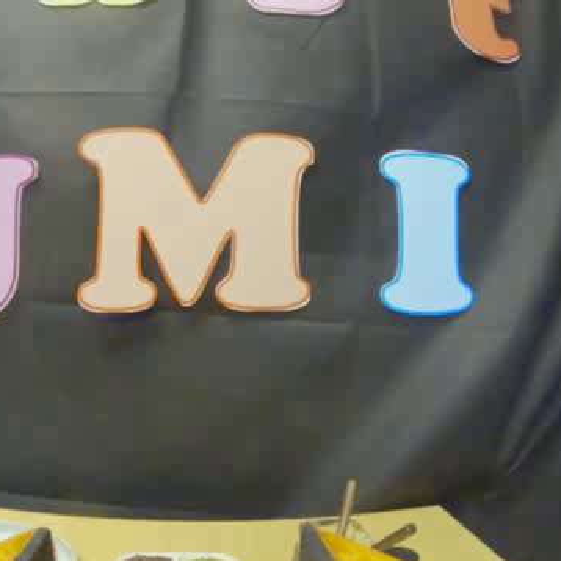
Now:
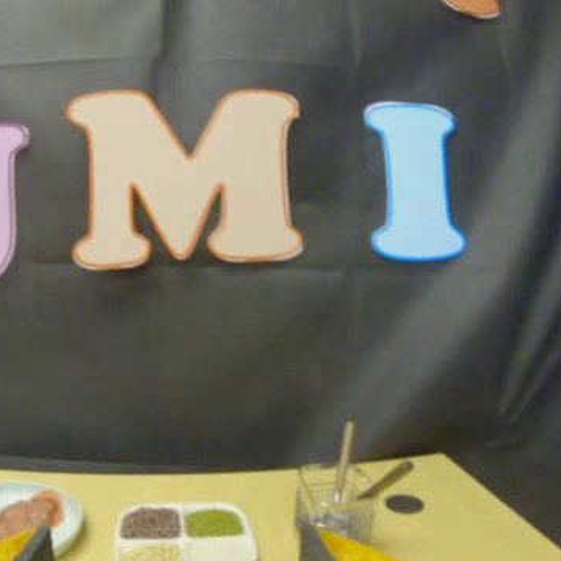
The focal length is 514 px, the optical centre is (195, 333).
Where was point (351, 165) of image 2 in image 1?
[364, 215]
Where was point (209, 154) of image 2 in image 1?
[221, 199]
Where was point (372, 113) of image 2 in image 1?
[387, 162]
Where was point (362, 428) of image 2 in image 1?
[361, 484]
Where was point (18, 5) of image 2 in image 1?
[34, 29]
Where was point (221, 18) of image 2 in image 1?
[241, 54]
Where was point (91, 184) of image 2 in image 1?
[100, 224]
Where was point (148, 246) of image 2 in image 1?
[153, 292]
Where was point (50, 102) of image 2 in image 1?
[63, 135]
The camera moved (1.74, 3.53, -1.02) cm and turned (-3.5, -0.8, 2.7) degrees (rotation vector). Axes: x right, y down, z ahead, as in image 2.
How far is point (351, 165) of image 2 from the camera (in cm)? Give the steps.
Match in image 1: (364, 215)
Lens distortion: too large to triangulate
Depth by eye ≈ 79.9 cm
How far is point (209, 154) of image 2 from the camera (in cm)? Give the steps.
Match in image 1: (221, 199)
Lens distortion: too large to triangulate
Depth by eye ≈ 78.7 cm
